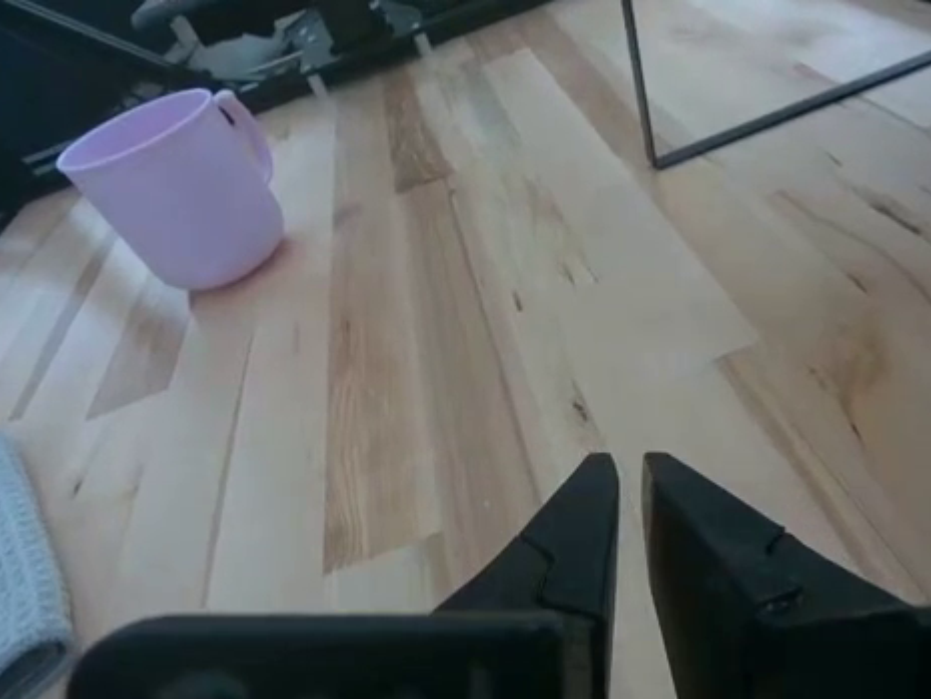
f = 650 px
Q: The pink mug at (169, 169): how wide?
A. 2 inches
B. 3 inches
C. 1 inch
D. 4 inches
A: D. 4 inches
Q: What's the camera depth reading for the pink mug at (169, 169)?
A. 13 inches
B. 9 inches
C. 18 inches
A: A. 13 inches
